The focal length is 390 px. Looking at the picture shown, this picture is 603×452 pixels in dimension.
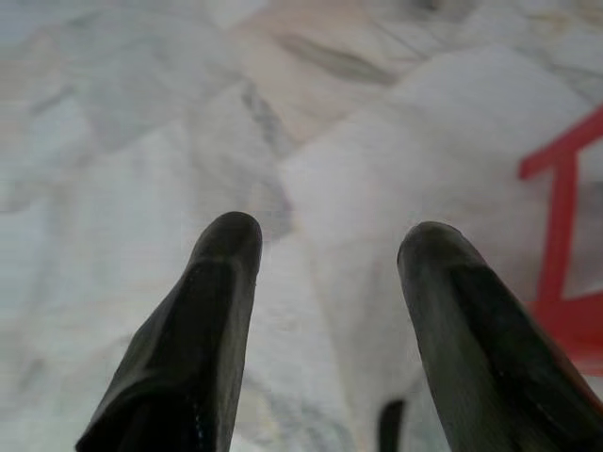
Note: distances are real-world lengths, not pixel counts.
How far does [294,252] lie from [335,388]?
211 mm

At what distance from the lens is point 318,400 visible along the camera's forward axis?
0.55 m

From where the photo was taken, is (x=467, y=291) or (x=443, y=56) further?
(x=443, y=56)

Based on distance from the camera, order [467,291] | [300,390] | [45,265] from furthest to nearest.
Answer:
1. [45,265]
2. [300,390]
3. [467,291]

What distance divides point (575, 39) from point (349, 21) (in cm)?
47.2

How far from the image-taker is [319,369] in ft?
1.85

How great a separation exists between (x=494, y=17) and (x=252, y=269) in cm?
93.5

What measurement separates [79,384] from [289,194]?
442 millimetres

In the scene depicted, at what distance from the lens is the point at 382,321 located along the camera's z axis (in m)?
0.57

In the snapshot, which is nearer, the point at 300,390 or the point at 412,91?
the point at 300,390

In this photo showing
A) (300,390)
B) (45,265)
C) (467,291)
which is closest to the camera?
(467,291)

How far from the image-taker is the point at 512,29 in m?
0.80

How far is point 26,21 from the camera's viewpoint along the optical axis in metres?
0.86

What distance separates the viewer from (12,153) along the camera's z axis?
79.0 cm

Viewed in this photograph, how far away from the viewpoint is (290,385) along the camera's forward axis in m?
0.56

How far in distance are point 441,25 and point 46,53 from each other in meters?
0.85

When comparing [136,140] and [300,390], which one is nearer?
[300,390]

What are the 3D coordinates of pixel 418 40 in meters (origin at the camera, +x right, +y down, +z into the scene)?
(0.236, -0.382, 0.788)

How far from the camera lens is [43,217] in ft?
2.51

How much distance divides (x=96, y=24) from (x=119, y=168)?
0.35 metres

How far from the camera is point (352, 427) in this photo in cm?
53.7

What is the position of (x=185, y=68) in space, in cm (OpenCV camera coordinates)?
(-24.6, -32.6, 78.9)

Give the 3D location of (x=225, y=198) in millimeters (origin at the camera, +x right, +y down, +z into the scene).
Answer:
(-139, -49, 678)
